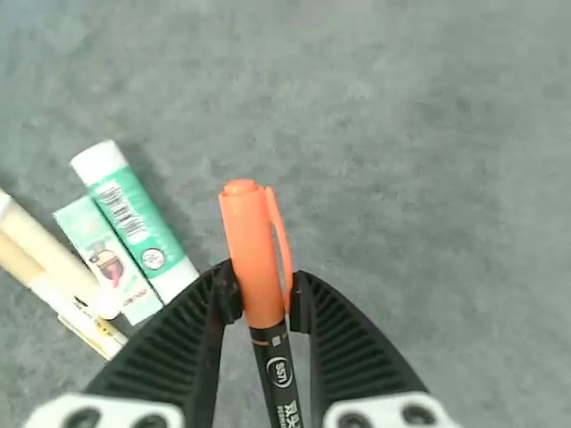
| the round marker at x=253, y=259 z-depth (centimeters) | 12.3 |
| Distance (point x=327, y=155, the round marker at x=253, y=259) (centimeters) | 10.3 |
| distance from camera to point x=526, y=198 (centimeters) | 24.6 |
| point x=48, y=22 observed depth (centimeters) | 17.0 |
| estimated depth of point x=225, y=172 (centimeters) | 19.8 |
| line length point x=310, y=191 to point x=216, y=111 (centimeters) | 6.2 |
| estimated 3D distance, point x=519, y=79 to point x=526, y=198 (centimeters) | 7.0 |
